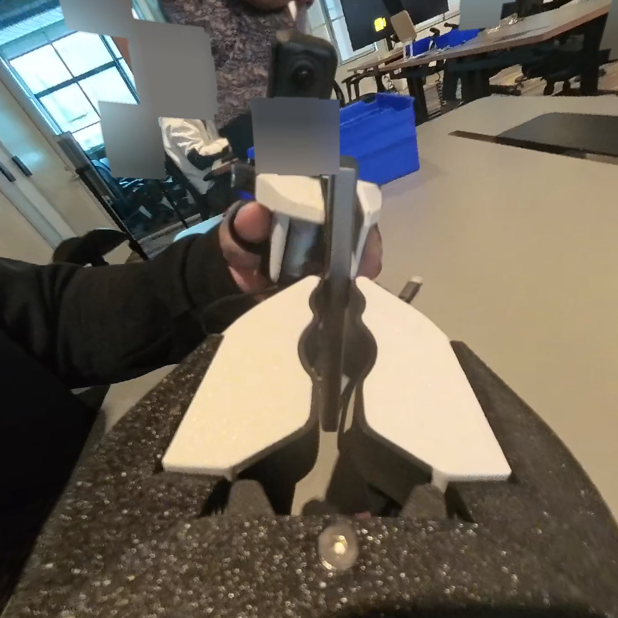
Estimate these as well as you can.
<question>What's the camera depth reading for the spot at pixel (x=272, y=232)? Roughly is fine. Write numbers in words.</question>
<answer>one hundred eighty millimetres</answer>
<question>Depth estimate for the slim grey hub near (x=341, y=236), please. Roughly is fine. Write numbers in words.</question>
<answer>one hundred twenty-five millimetres</answer>
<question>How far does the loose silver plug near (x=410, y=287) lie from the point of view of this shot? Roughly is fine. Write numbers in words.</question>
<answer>three hundred five millimetres</answer>
